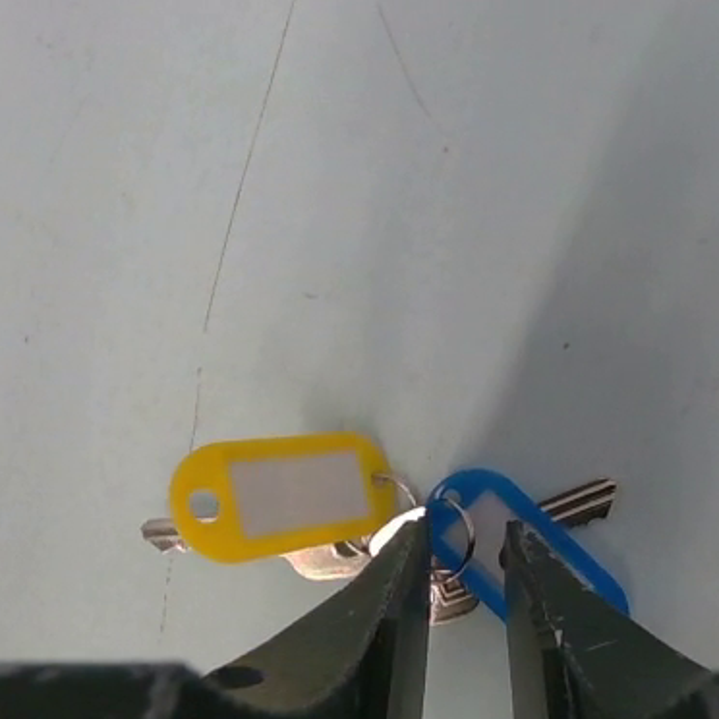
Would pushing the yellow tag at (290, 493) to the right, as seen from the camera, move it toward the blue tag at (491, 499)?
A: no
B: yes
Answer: B
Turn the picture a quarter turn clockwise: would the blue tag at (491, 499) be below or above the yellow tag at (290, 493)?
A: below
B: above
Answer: A
